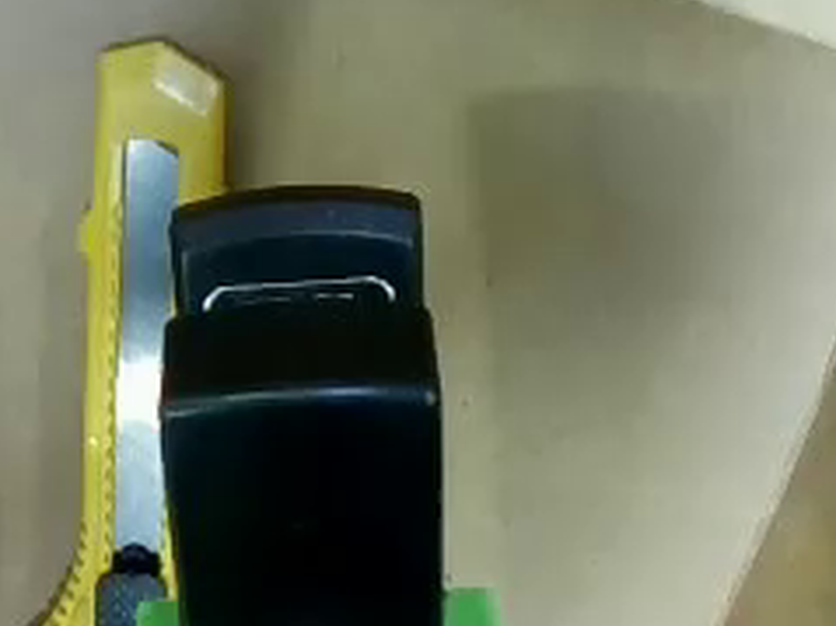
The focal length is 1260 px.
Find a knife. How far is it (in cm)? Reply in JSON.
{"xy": [124, 368], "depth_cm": 23.6}
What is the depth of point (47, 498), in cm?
25.2
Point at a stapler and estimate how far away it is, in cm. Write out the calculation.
Pixel: (302, 606)
Edges: (183, 616), (441, 606)
Apparent size = √((441 - 183)² + (616 - 606)²) = 258 px
Physical size ≈ 2.5 cm
Distance = focal length · physical size / apparent size = 1260 · 2.5 / 258 = 12.2 cm
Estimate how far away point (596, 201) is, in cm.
22.7
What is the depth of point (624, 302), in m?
0.234
